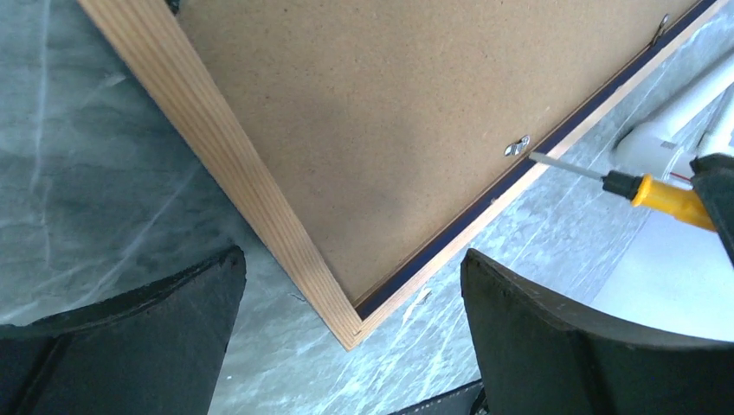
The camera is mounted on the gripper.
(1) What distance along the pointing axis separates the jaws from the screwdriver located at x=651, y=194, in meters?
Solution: 0.055
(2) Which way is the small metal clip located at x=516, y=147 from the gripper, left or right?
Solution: right
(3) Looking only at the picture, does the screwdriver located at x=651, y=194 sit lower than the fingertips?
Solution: no
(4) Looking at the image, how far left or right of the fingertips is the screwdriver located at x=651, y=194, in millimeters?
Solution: 162 to the right
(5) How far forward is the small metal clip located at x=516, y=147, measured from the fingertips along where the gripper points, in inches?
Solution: 3.7
